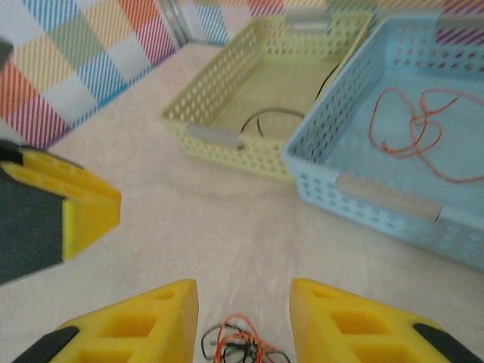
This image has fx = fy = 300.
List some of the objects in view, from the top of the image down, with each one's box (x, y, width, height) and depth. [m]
green plastic basket: [162, 11, 209, 171]; 0.569 m
blue plastic basket: [283, 14, 201, 257]; 0.369 m
red wire: [368, 87, 116, 96]; 0.372 m
black wire: [240, 107, 65, 30]; 0.448 m
red wire: [214, 313, 63, 50]; 0.264 m
tangled wire bundle: [201, 314, 89, 49]; 0.274 m
black wire: [200, 324, 91, 39]; 0.263 m

